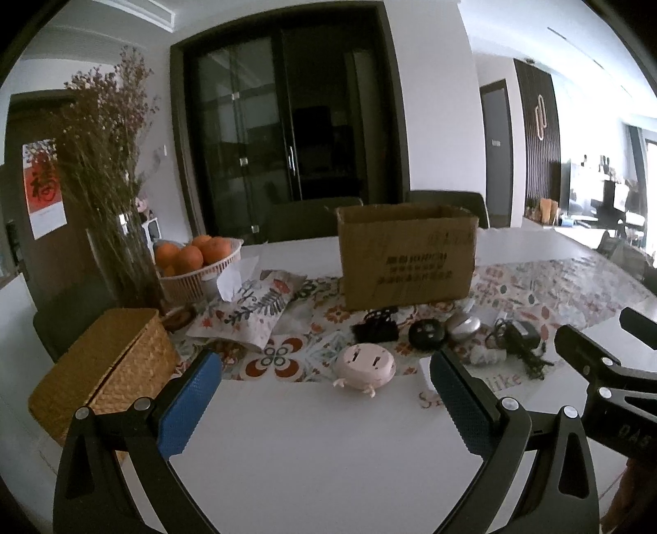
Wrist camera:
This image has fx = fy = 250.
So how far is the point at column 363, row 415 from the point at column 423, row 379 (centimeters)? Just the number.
8.9
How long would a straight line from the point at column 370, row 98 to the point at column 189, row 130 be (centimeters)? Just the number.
131.6
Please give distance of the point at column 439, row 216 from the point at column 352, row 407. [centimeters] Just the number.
41.8
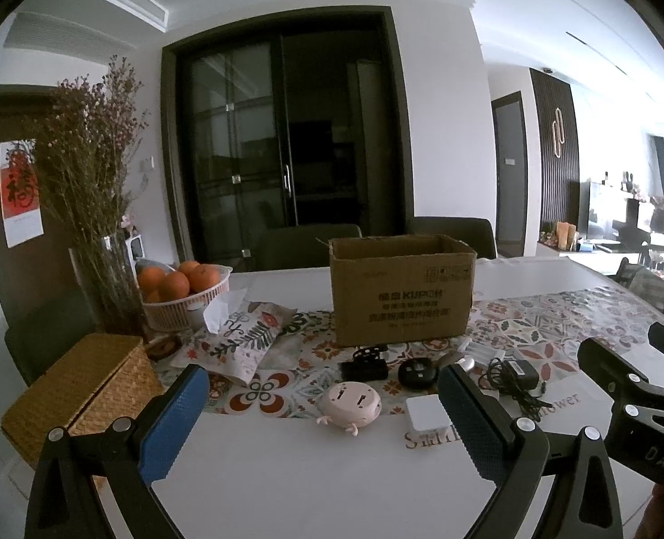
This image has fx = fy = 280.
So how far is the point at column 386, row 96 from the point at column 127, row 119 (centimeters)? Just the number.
167.2
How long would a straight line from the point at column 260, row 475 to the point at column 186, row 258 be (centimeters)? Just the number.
177.7
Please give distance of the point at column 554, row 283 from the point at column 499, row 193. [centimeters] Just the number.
333.7
